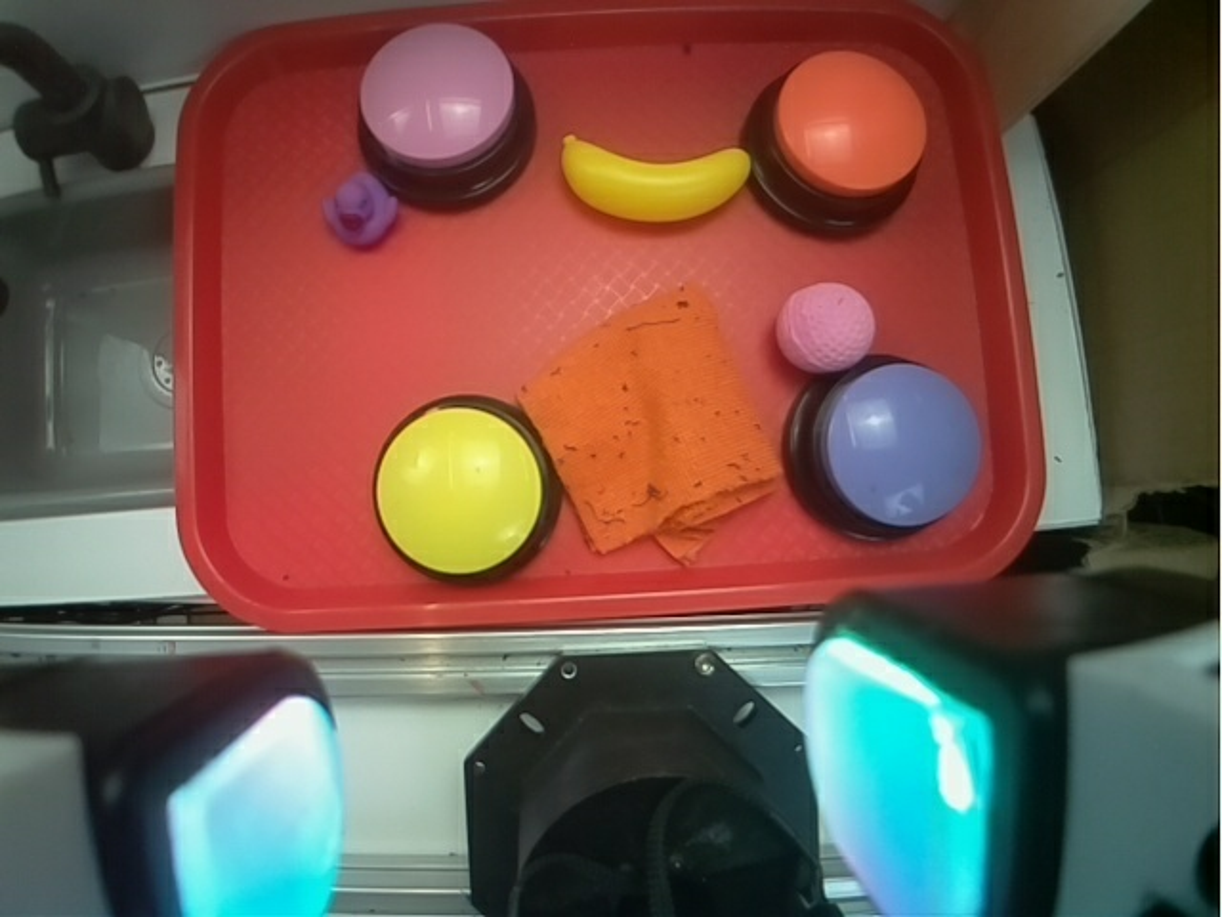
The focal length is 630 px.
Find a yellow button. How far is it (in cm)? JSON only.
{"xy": [459, 490], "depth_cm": 26.5}
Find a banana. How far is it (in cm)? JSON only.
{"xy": [655, 178], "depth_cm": 28.5}
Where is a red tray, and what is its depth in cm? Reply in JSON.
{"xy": [230, 572], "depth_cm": 29.0}
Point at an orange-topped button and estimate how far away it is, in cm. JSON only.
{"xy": [841, 132], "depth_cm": 27.3}
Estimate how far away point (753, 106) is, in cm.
30.3
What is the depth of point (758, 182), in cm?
30.1
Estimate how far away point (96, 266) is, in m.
0.31
